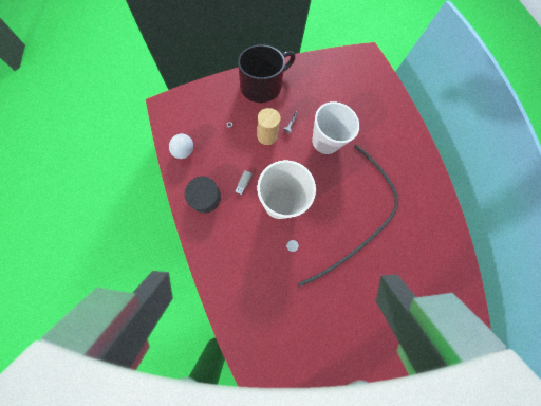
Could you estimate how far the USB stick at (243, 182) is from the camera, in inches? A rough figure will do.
17 inches
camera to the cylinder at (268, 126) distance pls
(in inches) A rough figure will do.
16 inches
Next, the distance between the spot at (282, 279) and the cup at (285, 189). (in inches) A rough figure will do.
6 inches
